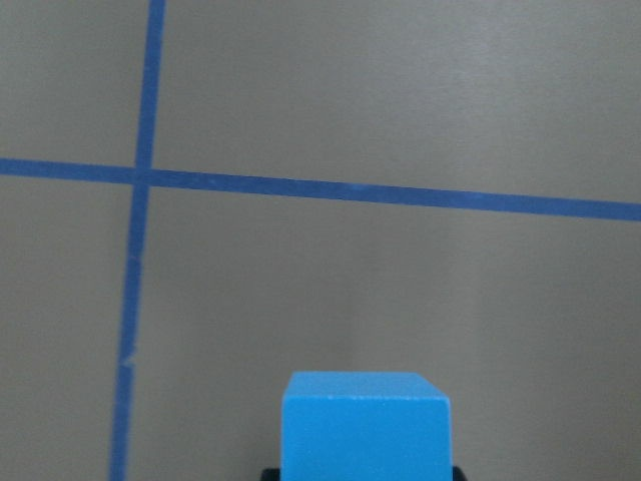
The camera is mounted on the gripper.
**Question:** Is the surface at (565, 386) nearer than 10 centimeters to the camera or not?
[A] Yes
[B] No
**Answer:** [B]

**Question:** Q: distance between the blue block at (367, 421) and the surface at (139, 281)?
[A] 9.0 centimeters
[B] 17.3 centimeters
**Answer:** [B]

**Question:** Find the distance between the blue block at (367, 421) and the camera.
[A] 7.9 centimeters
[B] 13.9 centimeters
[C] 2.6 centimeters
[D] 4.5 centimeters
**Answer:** [B]

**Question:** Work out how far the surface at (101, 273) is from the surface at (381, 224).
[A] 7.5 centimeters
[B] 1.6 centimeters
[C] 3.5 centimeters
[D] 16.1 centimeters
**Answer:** [D]

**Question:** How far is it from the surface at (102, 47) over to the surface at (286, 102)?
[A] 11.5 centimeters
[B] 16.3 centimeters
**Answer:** [A]

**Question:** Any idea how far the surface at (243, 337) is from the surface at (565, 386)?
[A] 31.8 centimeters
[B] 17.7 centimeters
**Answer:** [B]

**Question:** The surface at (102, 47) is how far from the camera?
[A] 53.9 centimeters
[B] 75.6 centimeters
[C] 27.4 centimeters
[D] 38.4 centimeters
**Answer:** [C]

